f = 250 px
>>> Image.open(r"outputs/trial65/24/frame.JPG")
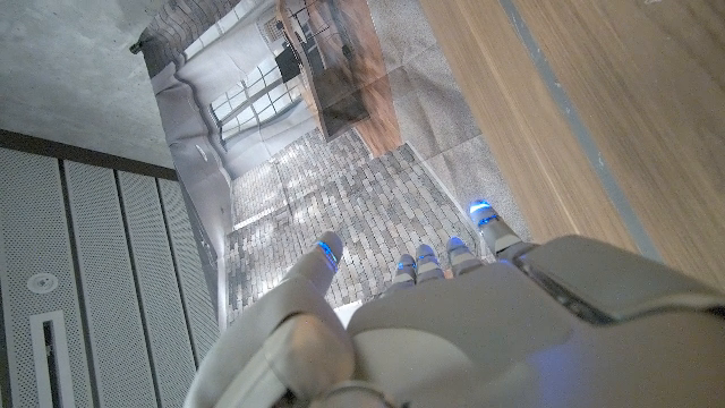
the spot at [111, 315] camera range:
103 cm
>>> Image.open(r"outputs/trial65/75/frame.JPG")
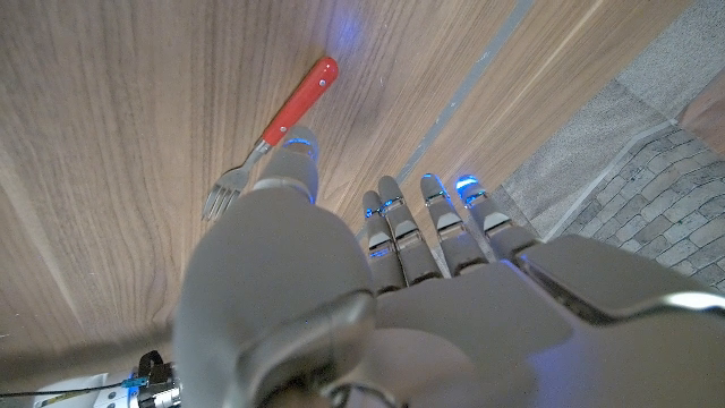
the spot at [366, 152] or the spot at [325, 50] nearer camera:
the spot at [325, 50]
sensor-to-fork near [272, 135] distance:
22 cm
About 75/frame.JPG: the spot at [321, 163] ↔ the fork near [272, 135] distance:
7 cm
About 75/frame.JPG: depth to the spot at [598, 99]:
41 cm
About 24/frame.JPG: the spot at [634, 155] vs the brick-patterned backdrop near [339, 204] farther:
the brick-patterned backdrop near [339, 204]
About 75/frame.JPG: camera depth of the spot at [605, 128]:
41 cm
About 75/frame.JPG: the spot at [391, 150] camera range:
31 cm
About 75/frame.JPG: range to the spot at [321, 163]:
28 cm
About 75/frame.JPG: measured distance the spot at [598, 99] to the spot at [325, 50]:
47 cm
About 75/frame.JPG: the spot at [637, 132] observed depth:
39 cm
